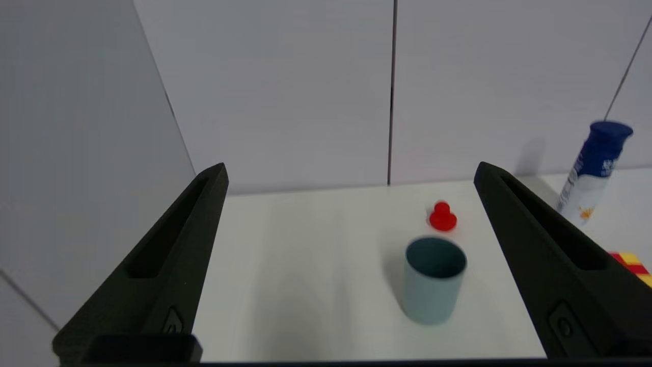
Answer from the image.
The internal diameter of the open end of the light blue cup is 7 cm.
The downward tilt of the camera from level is 35°.
